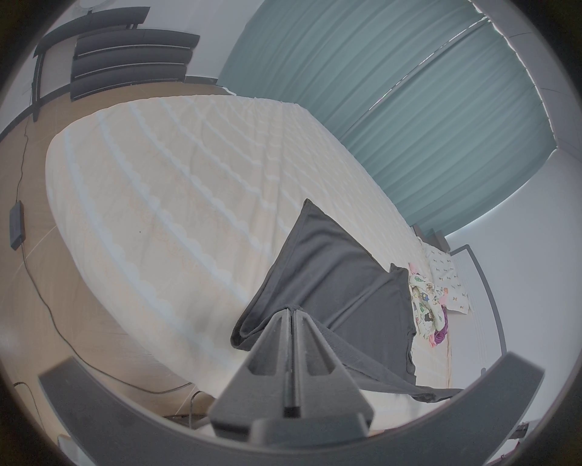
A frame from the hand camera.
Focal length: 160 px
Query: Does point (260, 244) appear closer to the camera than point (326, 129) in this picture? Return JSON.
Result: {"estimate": true}
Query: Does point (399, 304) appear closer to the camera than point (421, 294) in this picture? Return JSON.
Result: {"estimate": true}
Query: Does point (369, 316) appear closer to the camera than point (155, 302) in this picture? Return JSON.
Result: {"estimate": false}
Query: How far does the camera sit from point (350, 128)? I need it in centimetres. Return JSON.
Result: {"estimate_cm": 128}
